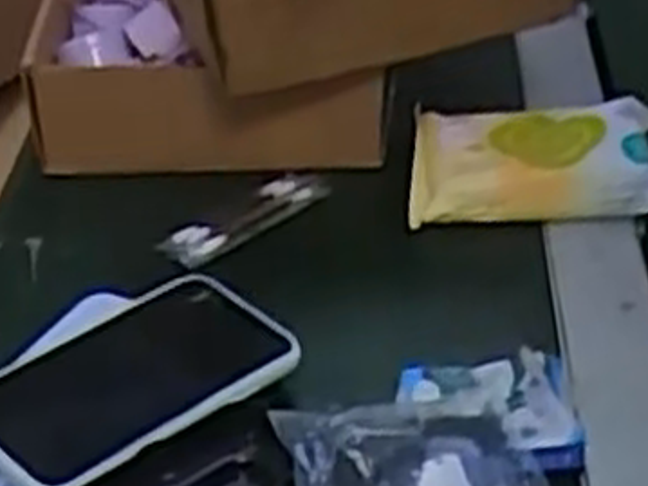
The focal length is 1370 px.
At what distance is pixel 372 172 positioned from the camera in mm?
813

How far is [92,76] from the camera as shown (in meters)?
0.783

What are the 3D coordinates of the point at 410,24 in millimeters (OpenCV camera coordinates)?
(45, -116, 752)

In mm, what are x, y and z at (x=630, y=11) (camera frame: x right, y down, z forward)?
(296, -223, 1401)

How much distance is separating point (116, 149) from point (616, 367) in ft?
1.025

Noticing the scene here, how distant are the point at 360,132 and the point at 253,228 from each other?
9.3cm

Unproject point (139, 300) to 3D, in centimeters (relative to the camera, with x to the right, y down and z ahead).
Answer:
(-8.9, 2.8, 66.5)

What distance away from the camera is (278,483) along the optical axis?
1.936ft

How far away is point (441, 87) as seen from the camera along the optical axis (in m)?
0.799

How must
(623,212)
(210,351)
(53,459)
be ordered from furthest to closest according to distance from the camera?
(623,212) → (210,351) → (53,459)

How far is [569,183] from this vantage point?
764mm

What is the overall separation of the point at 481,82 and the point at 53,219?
0.837ft

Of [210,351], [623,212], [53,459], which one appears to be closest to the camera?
[53,459]

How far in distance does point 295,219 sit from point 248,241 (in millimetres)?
37

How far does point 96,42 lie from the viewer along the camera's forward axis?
807 millimetres

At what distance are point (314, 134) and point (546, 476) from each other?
10.93 inches

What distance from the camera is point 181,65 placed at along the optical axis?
78.9 cm

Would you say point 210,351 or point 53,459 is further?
point 210,351

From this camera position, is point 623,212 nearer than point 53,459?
No

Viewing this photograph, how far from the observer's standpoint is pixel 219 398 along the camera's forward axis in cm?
60.0

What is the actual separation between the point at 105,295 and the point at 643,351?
0.873 feet

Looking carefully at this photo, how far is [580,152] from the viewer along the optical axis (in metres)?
0.774
